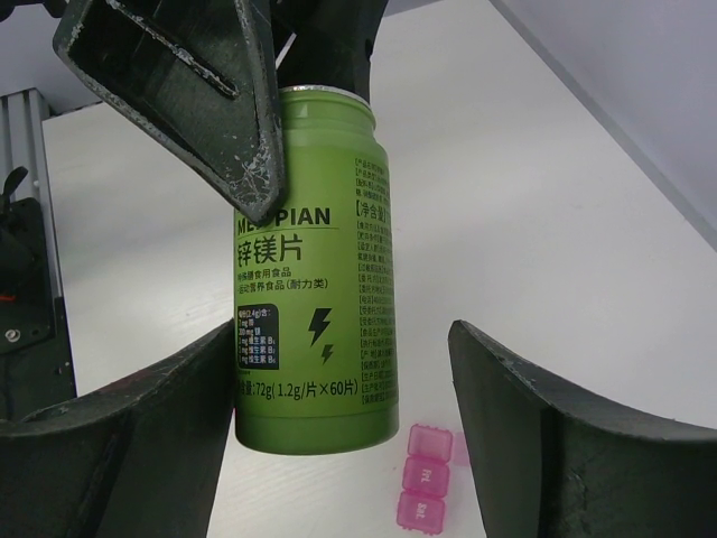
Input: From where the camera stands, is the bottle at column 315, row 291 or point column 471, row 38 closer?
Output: The bottle at column 315, row 291 is nearer.
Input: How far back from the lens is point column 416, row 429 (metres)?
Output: Estimated at 0.411 metres.
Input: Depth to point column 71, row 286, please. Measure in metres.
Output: Depth: 0.501 metres.
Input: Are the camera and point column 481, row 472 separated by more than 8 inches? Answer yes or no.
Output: No.
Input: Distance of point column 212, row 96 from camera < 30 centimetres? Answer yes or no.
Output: Yes.
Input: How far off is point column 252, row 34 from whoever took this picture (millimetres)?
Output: About 115 millimetres.
